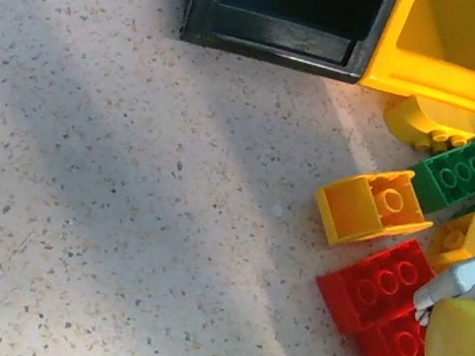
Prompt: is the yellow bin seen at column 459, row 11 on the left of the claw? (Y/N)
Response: N

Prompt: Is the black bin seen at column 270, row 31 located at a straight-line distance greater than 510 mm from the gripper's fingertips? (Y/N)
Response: N

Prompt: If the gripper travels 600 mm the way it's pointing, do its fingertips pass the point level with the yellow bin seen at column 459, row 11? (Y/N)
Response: Y

